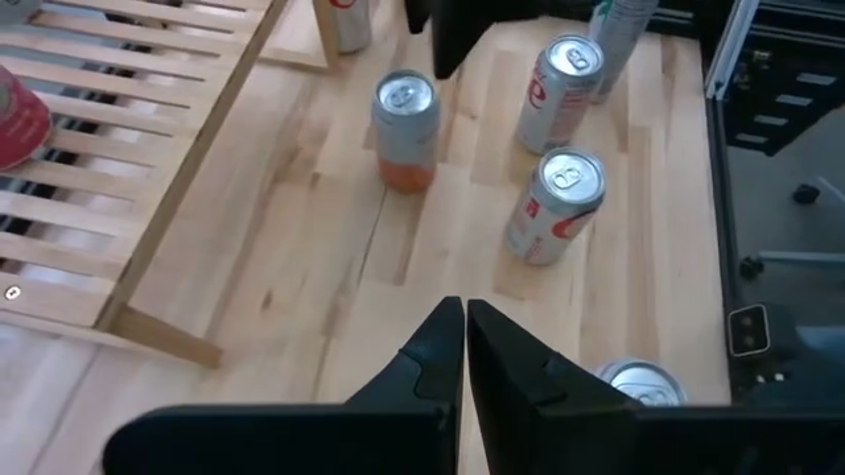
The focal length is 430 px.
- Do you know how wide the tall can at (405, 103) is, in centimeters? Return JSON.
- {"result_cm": 5.7}
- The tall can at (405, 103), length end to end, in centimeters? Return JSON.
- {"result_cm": 12.5}
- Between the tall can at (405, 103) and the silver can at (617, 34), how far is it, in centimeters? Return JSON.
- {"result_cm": 24.7}
